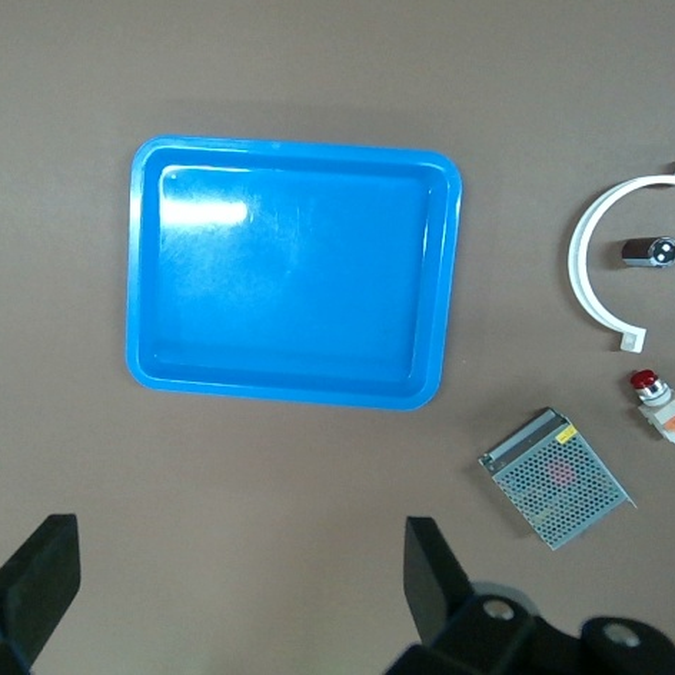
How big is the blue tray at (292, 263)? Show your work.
Physical size: about 33.4 cm
Edge pixels: (128, 261), (451, 282)
Apparent size = sqrt((451 - 128)^2 + (282 - 261)^2) = 324 px
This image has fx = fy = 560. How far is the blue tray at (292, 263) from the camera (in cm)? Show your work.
Depth = focal length * physical size / apparent size = 560 * 33.4 / 324 = 57.7 cm
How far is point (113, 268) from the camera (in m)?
0.607
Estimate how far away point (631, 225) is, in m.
0.571
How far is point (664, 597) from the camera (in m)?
0.629
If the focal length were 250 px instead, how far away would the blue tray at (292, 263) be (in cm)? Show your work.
Depth = focal length * physical size / apparent size = 250 * 33.4 / 324 = 25.8 cm
